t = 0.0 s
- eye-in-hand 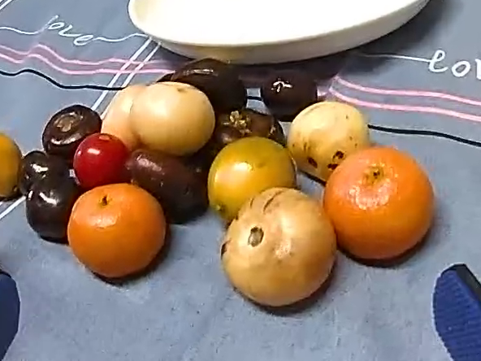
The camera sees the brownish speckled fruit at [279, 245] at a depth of 0.18 m.
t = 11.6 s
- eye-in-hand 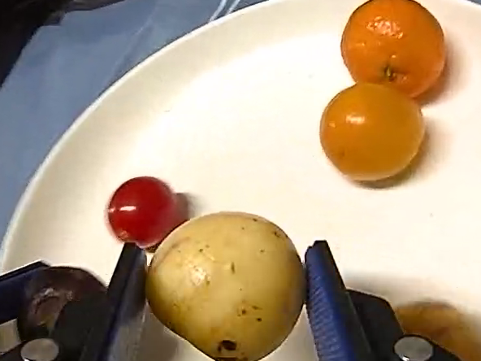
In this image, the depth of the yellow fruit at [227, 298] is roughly 0.10 m.
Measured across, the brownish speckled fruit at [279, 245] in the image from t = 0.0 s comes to 0.04 m.
